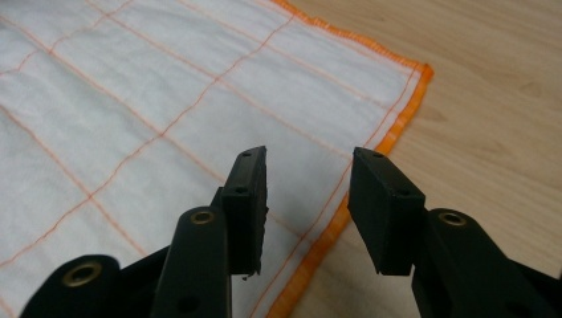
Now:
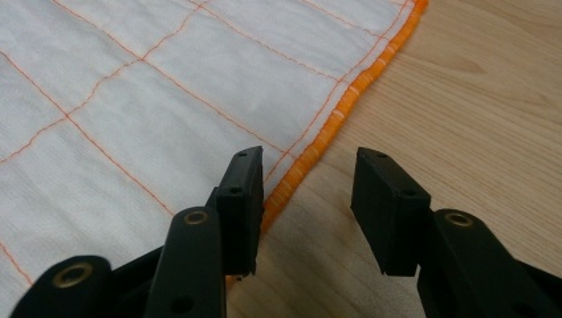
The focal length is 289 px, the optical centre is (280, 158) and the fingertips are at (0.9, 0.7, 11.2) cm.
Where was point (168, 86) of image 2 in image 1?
[188, 165]
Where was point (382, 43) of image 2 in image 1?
[391, 116]
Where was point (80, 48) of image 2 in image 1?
[103, 126]
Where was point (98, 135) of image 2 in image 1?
[121, 218]
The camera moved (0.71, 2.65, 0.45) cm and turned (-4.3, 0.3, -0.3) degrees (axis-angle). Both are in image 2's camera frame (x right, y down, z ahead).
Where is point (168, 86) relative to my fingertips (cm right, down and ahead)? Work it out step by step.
In image 1: (188, 165)
Lens distortion: small
Without the rotation = (188, 165) rotated by (4.3, -0.3, 0.3) degrees = (186, 143)
Shift in y = 143 − 86 = 57 px
Pixels from centre = 143 − 158 = -15 px
Depth = (focal length × move down − pixels from centre × move ahead) / shift = (289 × 2.65 − (-15) × 0.45) / 57 = (765.85 − (-6.75)) / 57 = 772.6 / 57 = 13.6 cm
Right of the camera = (x − centre x) × depth / focal length = (168 − 280) × 13.6 / 289 = -5.3 cm
Down from the camera = (y − centre y) × depth / focal length = (86 − 158) × 13.6 / 289 = -3.4 cm
Offset = (right, down, depth) − fingertips = (-5.3, -3.4, 13.6) − (0.9, 0.7, 11.2) = (-6.2, -4.1, 2.4) cm
If I closed now, would that point be between the fingertips? no
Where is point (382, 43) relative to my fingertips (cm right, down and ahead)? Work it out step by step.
In image 1: (391, 116)
Lens distortion: small
Without the rotation = (391, 116) rotated by (4.3, -0.3, 0.3) degrees = (391, 94)
Shift in y = 94 − 43 = 51 px
Pixels from centre = 94 − 158 = -64 px
Depth = (focal length × move down − pixels from centre × move ahead) / shift = (289 × 2.65 − (-64) × 0.45) / 51 = (765.85 − (-28.8)) / 51 = 794.65 / 51 = 15.6 cm
Right of the camera = (x − centre x) × depth / focal length = (382 − 280) × 15.6 / 289 = 5.5 cm
Down from the camera = (y − centre y) × depth / focal length = (43 − 158) × 15.6 / 289 = -6.2 cm
Offset = (right, down, depth) − fingertips = (5.5, -6.2, 15.6) − (0.9, 0.7, 11.2) = (4.6, -6.9, 4.4) cm
If I closed now, would that point be between the fingertips? no
